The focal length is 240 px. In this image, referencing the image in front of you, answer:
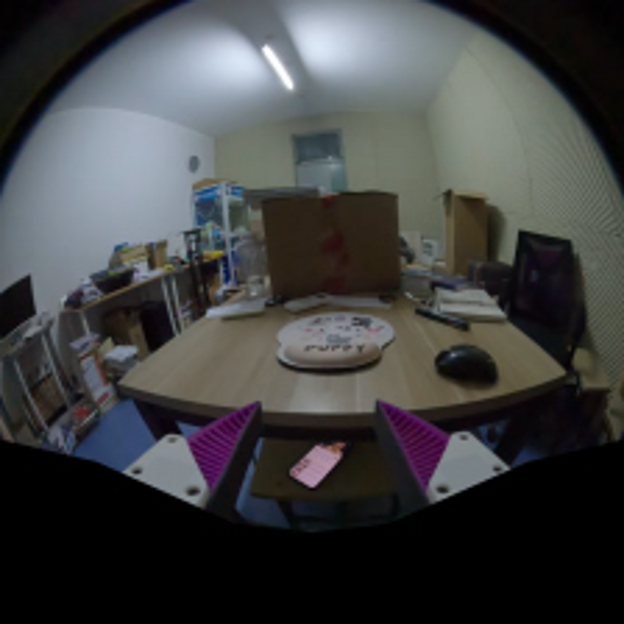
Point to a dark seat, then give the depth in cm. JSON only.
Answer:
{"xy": [366, 477], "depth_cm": 41.5}

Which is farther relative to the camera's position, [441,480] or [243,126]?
[243,126]

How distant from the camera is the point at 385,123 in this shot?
10.020ft

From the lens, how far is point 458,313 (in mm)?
483

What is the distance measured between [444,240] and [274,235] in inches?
147.34

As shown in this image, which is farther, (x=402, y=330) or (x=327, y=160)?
(x=327, y=160)

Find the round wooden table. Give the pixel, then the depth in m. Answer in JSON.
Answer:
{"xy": [224, 366], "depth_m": 0.391}

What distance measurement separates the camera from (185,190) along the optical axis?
3068mm

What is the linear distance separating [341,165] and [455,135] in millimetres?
1989

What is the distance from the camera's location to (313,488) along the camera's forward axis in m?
0.40

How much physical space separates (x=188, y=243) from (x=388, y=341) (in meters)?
2.72

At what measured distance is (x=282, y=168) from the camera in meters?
3.68

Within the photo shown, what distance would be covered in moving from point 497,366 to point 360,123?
436.3cm

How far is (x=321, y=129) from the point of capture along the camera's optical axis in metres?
3.31

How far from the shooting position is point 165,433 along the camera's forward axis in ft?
1.19

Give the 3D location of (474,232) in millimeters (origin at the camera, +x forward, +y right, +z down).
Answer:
(1831, 1534, -743)

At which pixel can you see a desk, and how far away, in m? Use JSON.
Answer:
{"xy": [126, 288], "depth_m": 1.644}

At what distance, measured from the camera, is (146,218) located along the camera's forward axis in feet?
7.74

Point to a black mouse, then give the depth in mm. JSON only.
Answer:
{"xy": [466, 363], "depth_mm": 280}

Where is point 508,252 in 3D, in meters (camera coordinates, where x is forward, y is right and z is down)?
(1.614, 1.783, -0.539)

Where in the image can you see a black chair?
[544,288]

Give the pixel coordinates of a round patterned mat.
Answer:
(335,341)
